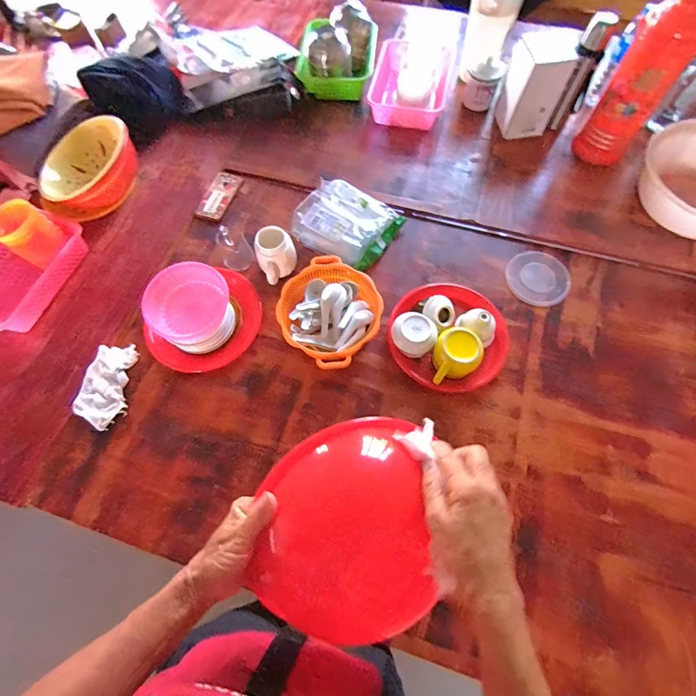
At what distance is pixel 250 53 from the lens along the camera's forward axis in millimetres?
1159

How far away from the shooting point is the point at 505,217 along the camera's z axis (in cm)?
91.1

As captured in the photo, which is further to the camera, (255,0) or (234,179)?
(255,0)

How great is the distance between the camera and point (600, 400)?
755mm

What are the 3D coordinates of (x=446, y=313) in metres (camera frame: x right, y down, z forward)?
(0.217, -0.075, 0.806)

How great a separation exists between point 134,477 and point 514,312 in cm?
87.9

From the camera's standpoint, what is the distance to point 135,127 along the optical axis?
42.53 inches

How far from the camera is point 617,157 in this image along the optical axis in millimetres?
936

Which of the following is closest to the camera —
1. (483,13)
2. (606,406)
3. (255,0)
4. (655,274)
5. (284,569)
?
(284,569)

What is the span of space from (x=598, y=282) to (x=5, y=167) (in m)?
1.665

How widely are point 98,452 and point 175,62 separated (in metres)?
1.085

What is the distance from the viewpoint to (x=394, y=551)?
0.392 meters

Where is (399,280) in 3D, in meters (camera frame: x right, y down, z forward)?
(0.122, -0.160, 0.879)

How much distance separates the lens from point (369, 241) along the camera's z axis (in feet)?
2.867

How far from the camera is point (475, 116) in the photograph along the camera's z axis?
3.608ft

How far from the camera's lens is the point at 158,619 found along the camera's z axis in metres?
0.328

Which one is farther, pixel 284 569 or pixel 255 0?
pixel 255 0

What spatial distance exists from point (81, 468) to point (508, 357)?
91.4 cm

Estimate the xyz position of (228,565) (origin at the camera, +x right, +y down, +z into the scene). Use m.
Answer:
(-0.113, 0.205, 0.345)

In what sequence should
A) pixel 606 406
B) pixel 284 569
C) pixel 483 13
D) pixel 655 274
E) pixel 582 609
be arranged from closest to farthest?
pixel 284 569, pixel 582 609, pixel 606 406, pixel 655 274, pixel 483 13

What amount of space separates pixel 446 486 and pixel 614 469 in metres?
0.569

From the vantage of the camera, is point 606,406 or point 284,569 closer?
point 284,569

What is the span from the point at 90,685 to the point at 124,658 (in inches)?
1.02
